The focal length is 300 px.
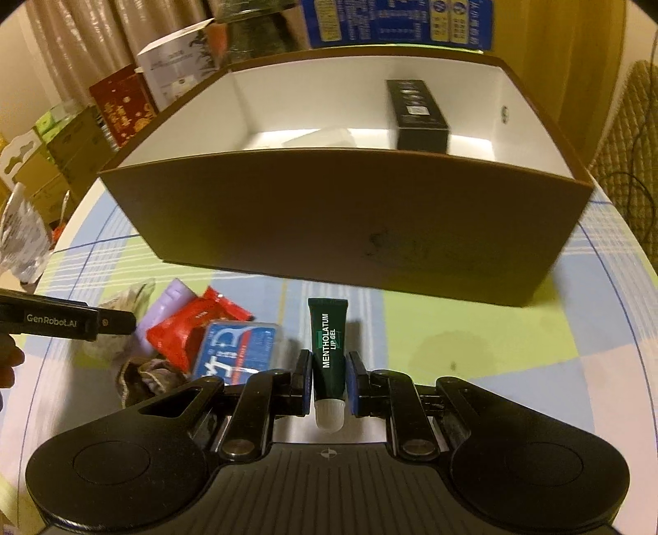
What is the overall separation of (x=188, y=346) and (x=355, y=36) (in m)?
0.455

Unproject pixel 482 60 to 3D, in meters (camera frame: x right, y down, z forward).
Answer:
(0.168, -0.245, 0.237)

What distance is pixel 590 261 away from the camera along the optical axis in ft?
0.680

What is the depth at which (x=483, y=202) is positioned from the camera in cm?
13.5

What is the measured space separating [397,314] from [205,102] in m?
0.316

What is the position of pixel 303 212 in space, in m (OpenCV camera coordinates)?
(-0.015, -0.043, 0.177)

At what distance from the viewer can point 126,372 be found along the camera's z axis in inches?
6.05

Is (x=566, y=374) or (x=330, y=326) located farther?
(x=566, y=374)

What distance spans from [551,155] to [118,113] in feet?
2.104

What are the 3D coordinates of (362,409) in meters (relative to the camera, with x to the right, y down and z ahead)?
(0.011, 0.039, 0.092)

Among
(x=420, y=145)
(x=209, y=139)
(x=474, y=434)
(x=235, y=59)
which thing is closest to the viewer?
(x=474, y=434)

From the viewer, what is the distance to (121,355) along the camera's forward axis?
0.685 ft

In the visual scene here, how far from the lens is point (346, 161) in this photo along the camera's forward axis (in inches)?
5.46

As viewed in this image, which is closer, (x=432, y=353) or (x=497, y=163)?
(x=497, y=163)

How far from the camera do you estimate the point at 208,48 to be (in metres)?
0.352

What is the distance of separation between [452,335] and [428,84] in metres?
0.279

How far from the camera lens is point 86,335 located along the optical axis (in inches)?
6.00

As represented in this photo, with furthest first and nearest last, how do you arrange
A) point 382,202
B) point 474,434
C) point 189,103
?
1. point 189,103
2. point 382,202
3. point 474,434

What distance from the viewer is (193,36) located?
329 mm

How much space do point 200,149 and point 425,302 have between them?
0.293 metres

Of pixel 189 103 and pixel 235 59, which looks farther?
pixel 235 59

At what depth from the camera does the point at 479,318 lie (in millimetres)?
200
